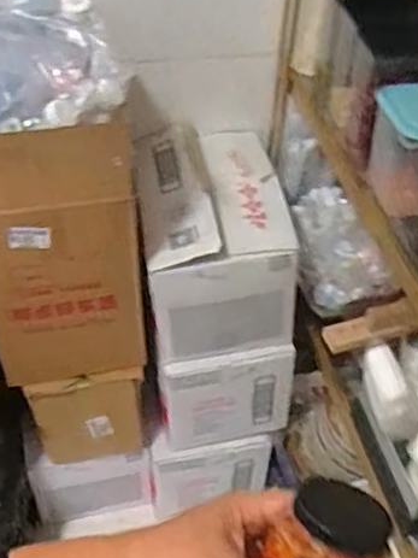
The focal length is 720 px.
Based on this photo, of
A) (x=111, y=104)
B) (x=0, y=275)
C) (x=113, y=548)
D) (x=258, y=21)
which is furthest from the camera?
(x=258, y=21)

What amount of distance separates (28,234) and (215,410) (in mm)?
511

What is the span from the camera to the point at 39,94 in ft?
3.124

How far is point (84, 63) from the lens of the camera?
94.7 cm

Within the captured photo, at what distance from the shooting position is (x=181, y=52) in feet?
4.389

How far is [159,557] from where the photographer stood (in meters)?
0.403

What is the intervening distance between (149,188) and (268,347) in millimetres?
350

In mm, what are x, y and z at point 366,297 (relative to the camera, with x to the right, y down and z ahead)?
(284, 33, 1289)

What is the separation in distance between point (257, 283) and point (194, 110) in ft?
1.325

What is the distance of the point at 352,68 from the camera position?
1.088 m

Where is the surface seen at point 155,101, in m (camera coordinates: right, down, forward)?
(-0.099, -0.333, 1.382)

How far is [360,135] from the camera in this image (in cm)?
104.7

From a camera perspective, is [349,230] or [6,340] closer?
[6,340]

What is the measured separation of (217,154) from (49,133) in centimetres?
47.3

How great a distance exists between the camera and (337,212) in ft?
4.412

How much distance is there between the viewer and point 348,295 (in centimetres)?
128.6

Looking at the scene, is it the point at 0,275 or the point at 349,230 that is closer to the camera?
the point at 0,275

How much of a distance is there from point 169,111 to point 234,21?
0.207 meters

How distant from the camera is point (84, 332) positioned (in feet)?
3.958

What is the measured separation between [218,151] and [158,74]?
0.582ft

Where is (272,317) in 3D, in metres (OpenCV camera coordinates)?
(0.111, 0.068, 1.245)

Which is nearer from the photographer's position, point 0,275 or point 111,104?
point 111,104

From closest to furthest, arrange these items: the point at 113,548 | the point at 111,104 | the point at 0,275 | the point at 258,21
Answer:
1. the point at 113,548
2. the point at 111,104
3. the point at 0,275
4. the point at 258,21
